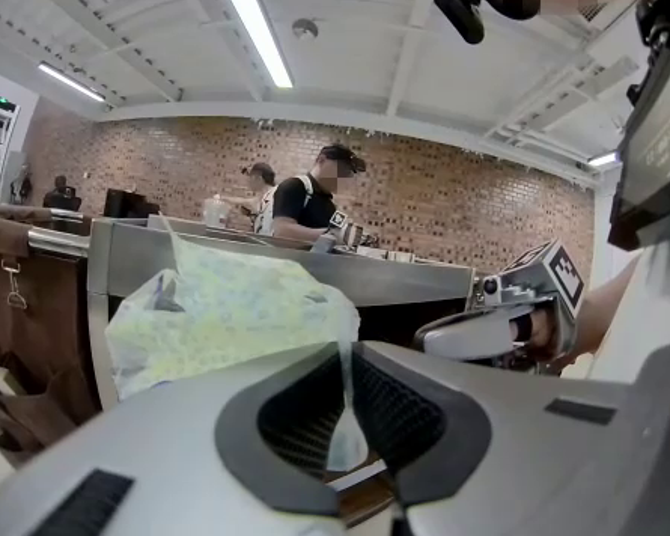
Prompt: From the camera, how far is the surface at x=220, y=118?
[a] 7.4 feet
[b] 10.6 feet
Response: [a]

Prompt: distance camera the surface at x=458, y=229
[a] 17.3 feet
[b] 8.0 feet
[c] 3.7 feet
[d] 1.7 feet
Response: [b]

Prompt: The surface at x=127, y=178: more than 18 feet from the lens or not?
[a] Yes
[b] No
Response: [b]

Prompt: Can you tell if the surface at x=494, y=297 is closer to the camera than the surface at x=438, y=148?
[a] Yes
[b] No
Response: [a]

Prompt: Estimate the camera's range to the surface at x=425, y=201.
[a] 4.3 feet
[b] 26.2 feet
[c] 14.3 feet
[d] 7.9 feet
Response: [d]

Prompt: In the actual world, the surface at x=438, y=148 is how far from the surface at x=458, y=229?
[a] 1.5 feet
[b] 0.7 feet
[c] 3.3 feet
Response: [c]

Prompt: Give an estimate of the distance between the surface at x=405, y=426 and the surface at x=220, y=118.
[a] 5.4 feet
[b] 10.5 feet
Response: [b]

